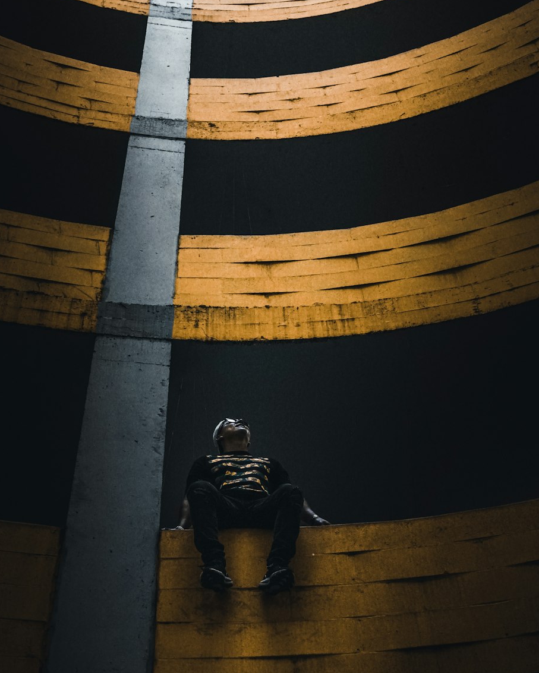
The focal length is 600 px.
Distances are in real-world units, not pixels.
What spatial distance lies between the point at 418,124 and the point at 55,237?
509cm

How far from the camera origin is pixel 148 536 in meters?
5.45

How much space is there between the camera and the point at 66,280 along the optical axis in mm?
7089

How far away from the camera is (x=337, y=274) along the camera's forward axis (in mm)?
7358

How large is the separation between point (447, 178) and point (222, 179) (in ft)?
10.1

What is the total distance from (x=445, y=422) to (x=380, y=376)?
945 mm

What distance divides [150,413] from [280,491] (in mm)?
1964

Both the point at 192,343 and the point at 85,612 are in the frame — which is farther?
the point at 192,343

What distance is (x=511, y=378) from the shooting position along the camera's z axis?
7.15m

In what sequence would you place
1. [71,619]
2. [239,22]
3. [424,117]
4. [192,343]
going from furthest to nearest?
[239,22], [424,117], [192,343], [71,619]

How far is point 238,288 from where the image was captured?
7354mm

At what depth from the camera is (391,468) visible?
755 centimetres

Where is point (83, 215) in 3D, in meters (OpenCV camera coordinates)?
(-2.51, -1.63, 8.08)

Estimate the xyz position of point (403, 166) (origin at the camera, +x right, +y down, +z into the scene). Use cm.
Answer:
(183, -234, 823)

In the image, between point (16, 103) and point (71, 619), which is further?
point (16, 103)

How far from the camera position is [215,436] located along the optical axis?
5812 mm

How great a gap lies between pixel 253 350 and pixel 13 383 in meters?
2.77

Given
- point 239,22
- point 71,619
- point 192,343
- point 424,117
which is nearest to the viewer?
point 71,619

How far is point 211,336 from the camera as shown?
7040 mm

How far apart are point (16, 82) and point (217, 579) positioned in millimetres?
7310

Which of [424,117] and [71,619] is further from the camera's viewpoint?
[424,117]

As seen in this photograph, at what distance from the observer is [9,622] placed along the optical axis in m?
4.79

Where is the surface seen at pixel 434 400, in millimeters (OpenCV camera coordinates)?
(1992, 769, 7333)
